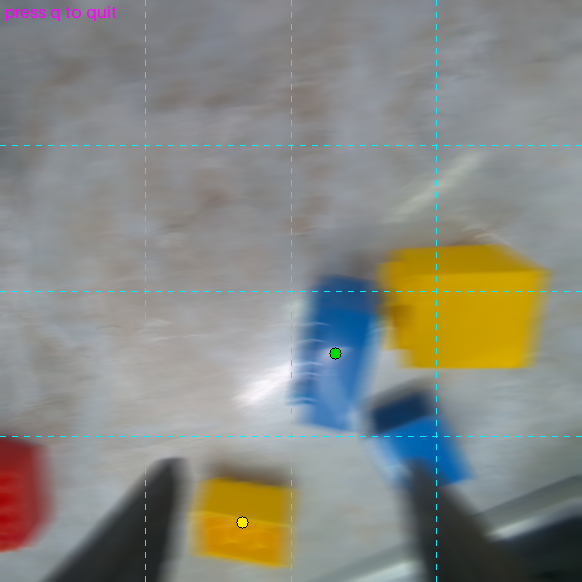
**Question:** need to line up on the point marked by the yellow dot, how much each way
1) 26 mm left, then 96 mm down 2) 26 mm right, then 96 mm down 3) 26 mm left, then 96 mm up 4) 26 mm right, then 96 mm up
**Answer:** 1) 26 mm left, then 96 mm down

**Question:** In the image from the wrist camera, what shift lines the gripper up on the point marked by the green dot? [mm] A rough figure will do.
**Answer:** 16 mm right, then 17 mm up

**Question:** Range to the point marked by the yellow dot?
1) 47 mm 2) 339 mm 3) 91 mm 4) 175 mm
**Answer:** 4) 175 mm

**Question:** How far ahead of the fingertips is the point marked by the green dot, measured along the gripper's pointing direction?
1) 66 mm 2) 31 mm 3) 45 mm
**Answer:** 2) 31 mm

